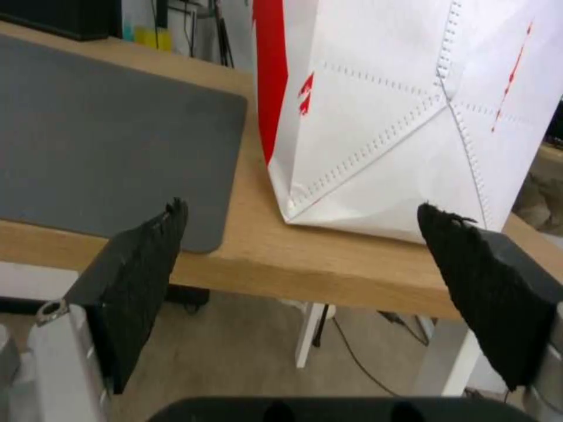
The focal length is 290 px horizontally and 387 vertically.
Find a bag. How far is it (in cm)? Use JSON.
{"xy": [410, 118], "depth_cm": 20.1}
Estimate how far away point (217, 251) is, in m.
0.191
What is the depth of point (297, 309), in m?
1.300
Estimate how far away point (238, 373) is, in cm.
101.4
